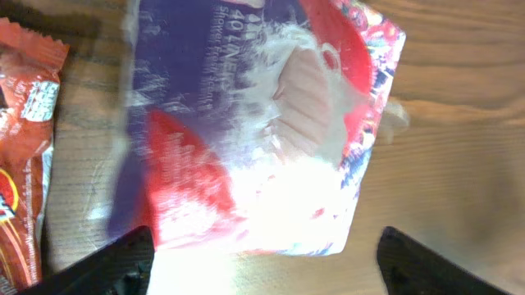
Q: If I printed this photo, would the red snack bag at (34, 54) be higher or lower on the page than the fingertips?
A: higher
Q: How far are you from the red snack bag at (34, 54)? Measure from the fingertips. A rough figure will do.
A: 5 inches
